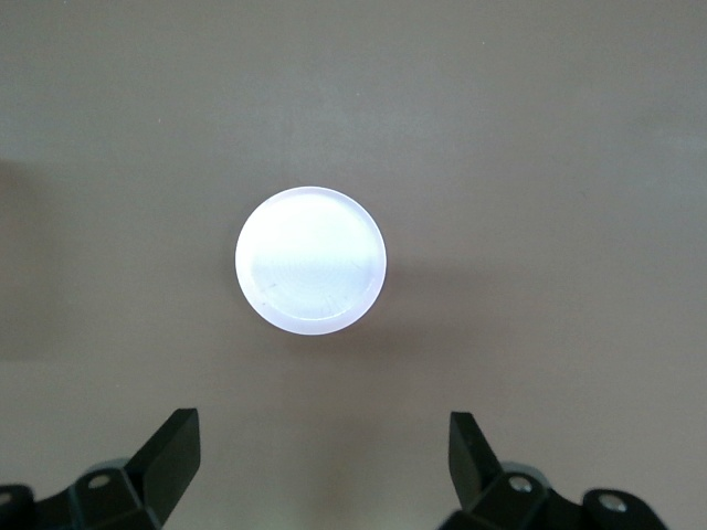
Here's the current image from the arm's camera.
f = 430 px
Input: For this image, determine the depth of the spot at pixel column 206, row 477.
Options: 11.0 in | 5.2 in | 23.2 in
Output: 23.2 in
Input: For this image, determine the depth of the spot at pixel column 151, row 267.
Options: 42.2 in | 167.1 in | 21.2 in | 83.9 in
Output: 21.2 in
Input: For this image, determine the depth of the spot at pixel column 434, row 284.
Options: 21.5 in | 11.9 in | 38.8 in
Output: 21.5 in
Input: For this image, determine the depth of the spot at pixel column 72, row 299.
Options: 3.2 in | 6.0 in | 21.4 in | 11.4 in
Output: 21.4 in
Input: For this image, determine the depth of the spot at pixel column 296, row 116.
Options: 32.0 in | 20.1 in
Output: 20.1 in
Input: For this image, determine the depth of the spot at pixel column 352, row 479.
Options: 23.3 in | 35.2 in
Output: 23.3 in
